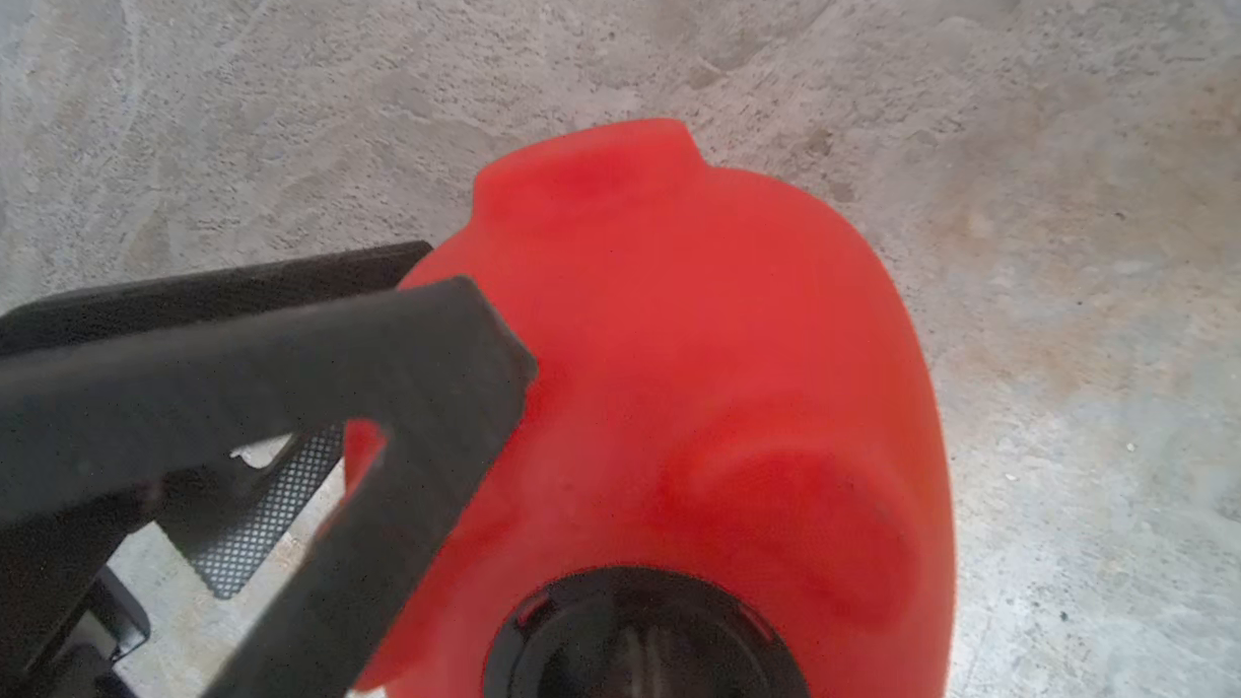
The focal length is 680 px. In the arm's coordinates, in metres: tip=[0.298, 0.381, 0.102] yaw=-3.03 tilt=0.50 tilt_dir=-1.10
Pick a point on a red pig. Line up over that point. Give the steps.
Red pig: pixel (700, 376)
Going straight down, the gripper lands at: (709, 463)
Error right in the image: about 0.008 m
Error up in the image: about 0.037 m
Image right, in the arm's axes = (cos(yaw), sin(yaw)) = (cos(-3.03), sin(-3.03)) = (-0.994, -0.111)
Image up, in the arm's axes = (-sin(yaw), cos(yaw)) = (0.111, -0.994)
Move = error right * image right + error up * image up = 0.008 * (-0.994, -0.111) + 0.037 * (0.111, -0.994) = (-0.004, -0.038) m
Target = tip + move = (0.298, 0.381) + (-0.004, -0.038) = (0.294, 0.343) m
Distance to move = sqrt((-0.004)^2 + (-0.038)^2) = 0.038 m
Lined up before moving (within 0.02 m)? 0.038 >= 0.02, so no
